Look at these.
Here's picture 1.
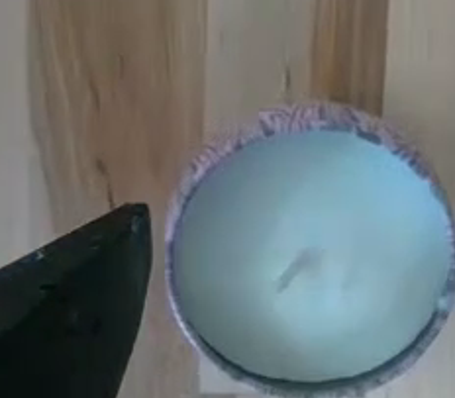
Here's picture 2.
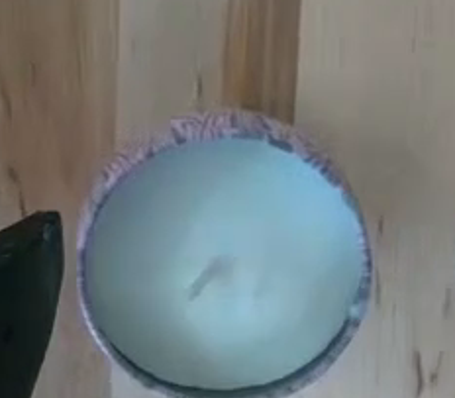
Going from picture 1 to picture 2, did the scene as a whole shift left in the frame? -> yes
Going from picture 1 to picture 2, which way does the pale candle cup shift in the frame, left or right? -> left
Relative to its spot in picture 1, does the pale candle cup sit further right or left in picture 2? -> left
